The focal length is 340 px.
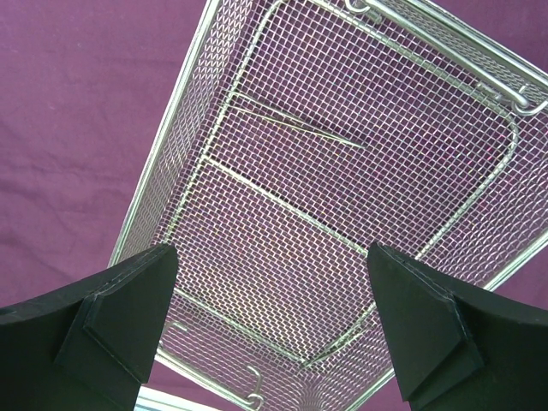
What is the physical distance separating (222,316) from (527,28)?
0.358 m

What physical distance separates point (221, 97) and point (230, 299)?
205mm

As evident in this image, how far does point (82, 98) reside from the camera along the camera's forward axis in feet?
1.004

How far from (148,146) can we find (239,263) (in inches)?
5.57

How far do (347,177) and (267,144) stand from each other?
0.073 m

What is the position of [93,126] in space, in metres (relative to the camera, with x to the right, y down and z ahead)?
(-0.168, -0.074, 0.315)

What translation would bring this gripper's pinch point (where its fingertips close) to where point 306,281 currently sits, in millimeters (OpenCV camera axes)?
(37, 56, 181)

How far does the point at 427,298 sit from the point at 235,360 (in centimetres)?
30.4

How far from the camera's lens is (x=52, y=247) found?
38.5cm

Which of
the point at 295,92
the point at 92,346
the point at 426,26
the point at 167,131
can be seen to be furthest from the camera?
the point at 295,92

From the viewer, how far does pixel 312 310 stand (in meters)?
0.344

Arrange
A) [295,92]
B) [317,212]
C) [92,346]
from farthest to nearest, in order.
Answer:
[317,212], [295,92], [92,346]

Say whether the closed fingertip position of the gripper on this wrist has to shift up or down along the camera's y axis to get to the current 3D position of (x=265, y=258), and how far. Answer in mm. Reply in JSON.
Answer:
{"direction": "down", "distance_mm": 34}

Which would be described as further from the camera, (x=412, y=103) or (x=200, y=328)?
(x=200, y=328)

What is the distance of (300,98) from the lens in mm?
268

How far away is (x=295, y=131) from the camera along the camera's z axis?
27.8 cm

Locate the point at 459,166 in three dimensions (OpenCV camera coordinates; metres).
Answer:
(0.147, -0.030, 0.262)

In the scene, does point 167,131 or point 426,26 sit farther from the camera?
point 167,131

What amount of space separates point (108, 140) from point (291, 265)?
211mm

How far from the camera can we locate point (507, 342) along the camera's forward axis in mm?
61

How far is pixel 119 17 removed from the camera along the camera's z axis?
0.272m

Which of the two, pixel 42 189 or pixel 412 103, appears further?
pixel 42 189

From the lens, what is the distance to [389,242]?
299 millimetres

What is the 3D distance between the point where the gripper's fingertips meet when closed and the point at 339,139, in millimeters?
143

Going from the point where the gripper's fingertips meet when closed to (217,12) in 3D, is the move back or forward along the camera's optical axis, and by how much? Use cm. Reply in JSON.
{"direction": "forward", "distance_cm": 5.3}

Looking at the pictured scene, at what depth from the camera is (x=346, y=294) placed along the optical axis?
328mm

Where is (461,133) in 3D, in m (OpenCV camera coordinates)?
(0.144, -0.054, 0.254)
